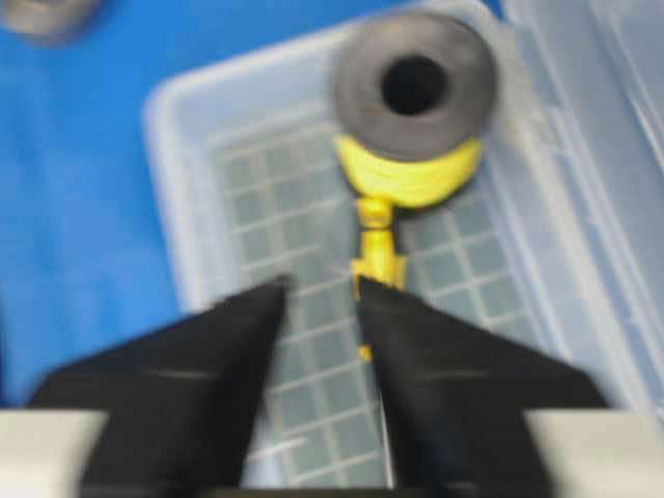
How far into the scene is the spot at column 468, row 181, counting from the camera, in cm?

Roughly 36.9 cm from the viewpoint.

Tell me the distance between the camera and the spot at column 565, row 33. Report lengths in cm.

Approximately 37.1 cm.

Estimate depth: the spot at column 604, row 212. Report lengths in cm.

Roughly 35.1 cm.

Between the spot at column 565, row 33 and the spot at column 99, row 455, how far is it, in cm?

My estimate is 36.4 cm.

